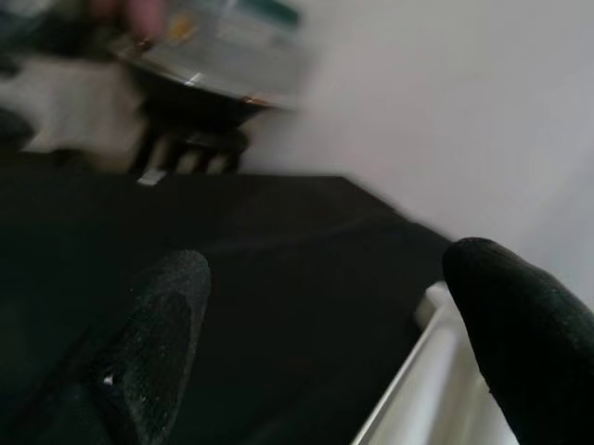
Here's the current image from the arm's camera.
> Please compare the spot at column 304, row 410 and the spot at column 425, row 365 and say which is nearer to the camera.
The spot at column 304, row 410, I think.
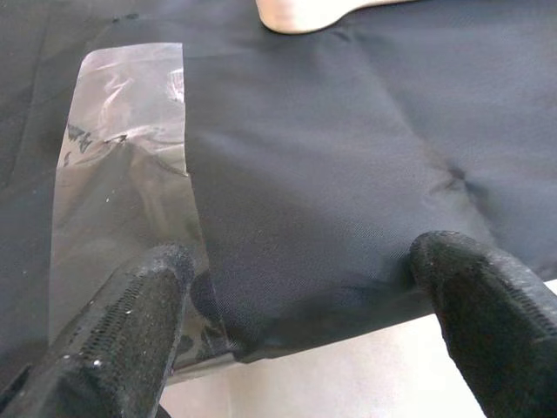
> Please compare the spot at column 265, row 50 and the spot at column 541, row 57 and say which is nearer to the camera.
The spot at column 541, row 57, I think.
